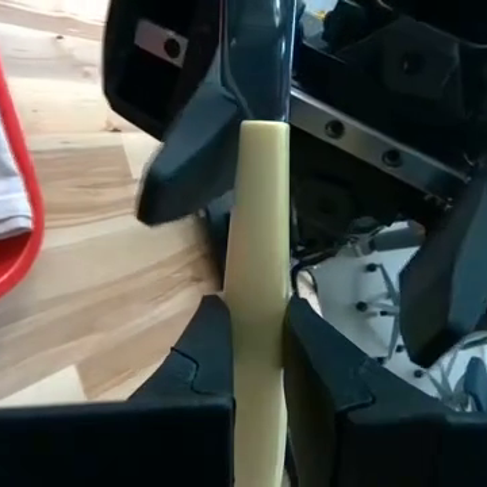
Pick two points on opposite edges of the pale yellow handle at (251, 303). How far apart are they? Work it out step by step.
Physical span ≈ 1.3 cm
Opposite edges: (227, 303), (286, 303)
Apparent span = 286 - 227 = 59 px
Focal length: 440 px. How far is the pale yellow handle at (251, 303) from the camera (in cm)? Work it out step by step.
Depth = focal length · physical span / apparent span = 440 · 1.3 / 59 = 9.7 cm
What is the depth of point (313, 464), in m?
0.079
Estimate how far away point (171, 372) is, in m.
0.069
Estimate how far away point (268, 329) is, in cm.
10.0
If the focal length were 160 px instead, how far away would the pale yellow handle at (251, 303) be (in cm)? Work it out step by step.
Depth = focal length · physical span / apparent span = 160 · 1.3 / 59 = 3.5 cm
